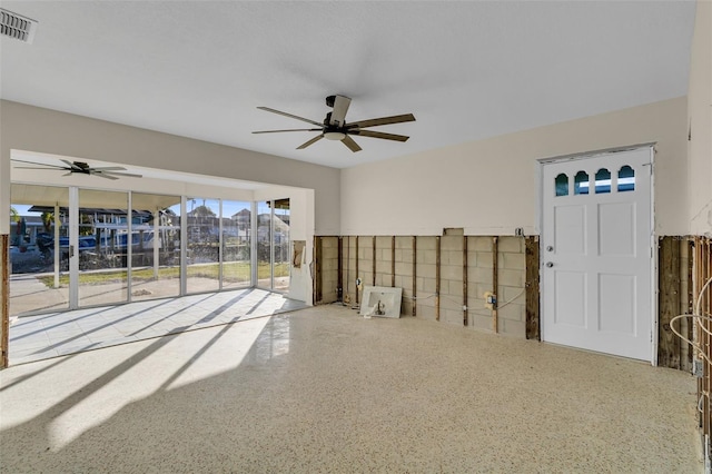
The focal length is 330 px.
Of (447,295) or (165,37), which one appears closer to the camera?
(165,37)

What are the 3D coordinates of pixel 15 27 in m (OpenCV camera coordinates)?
(-2.19, -1.35, 2.11)

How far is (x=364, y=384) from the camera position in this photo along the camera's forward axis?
9.73ft

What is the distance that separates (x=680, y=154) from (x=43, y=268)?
9205mm

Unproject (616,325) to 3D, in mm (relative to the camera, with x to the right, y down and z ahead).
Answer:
(2894, 981, 3637)

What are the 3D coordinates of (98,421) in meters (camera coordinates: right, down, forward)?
(-1.89, 1.35, 2.40)

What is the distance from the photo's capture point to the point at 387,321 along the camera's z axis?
518 cm

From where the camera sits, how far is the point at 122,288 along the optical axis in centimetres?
655

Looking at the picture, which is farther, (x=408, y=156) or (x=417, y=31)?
(x=408, y=156)

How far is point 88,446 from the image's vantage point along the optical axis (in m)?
2.11

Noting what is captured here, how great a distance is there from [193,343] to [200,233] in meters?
4.19

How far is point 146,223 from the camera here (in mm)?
6930

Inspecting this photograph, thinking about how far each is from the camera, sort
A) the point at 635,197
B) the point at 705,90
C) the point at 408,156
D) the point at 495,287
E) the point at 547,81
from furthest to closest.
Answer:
1. the point at 408,156
2. the point at 495,287
3. the point at 635,197
4. the point at 547,81
5. the point at 705,90

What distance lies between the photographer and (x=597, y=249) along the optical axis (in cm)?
377

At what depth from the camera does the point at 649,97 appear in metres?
3.30

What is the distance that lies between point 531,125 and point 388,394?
3575 mm

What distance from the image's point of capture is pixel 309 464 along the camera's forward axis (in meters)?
1.93

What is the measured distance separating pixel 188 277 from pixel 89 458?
5.96 metres

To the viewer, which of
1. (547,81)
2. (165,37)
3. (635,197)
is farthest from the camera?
(635,197)

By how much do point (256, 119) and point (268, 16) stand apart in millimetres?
1882

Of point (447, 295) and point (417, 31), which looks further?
point (447, 295)

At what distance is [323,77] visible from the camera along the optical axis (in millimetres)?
2836

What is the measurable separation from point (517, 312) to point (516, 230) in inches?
42.2
